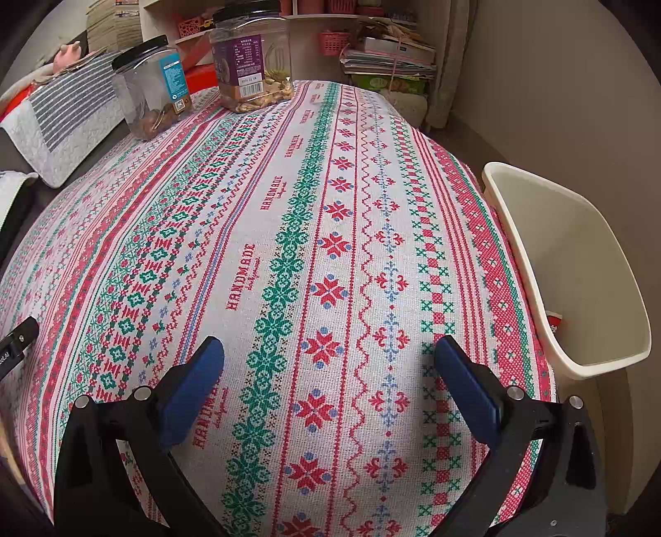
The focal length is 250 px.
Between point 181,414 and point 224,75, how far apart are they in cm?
40.0

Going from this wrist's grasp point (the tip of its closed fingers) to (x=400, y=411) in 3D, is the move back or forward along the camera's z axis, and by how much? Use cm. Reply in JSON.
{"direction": "back", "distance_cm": 3.0}

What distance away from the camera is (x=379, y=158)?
21.3cm

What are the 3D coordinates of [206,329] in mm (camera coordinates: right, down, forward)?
(-67, 32, 122)

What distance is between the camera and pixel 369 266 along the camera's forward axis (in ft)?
0.472

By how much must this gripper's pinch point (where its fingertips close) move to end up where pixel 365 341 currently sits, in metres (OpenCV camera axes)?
(0.015, -0.002, -0.010)

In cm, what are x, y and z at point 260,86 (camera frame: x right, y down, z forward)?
(-10.1, -25.8, 28.2)

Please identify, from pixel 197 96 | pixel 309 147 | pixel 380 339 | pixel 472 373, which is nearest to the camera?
pixel 472 373

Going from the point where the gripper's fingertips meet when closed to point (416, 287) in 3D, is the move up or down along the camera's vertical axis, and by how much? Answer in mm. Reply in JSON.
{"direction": "up", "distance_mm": 27}

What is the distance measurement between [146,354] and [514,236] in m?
0.261

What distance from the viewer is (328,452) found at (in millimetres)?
89

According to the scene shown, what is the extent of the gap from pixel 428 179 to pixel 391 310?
0.430ft

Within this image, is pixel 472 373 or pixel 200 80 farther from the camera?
pixel 200 80

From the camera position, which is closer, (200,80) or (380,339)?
(380,339)

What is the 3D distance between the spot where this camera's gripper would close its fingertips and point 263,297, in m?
0.044

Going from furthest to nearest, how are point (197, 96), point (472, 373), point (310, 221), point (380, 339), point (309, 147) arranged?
point (197, 96)
point (309, 147)
point (310, 221)
point (380, 339)
point (472, 373)

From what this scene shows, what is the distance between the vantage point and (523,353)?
10.8 cm

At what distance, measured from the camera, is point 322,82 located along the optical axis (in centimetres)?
36.5

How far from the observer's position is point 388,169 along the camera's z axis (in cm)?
20.2

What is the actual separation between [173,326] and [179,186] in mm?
145

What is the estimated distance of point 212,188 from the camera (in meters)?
0.193

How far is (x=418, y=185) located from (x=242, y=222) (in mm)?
139

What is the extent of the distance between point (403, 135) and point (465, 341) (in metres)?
0.225

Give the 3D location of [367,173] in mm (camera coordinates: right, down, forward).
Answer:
(30, -79, 198)

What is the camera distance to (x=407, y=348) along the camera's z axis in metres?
0.116

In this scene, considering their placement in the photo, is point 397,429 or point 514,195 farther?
point 514,195

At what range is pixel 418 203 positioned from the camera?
0.583ft
